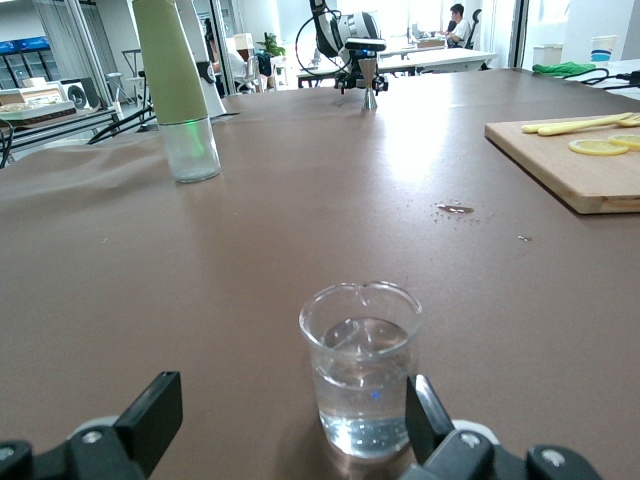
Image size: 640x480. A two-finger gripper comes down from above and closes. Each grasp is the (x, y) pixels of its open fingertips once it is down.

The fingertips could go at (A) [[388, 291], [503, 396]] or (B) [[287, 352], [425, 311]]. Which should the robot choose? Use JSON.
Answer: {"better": "B", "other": "slips"}

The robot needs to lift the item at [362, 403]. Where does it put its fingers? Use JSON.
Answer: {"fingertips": [[278, 363], [446, 361]]}

